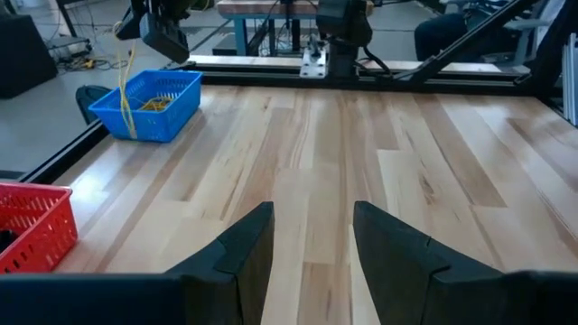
three-part TCP move to the red basket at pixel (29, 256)	left: 222 mm, down: 94 mm, forward: 97 mm
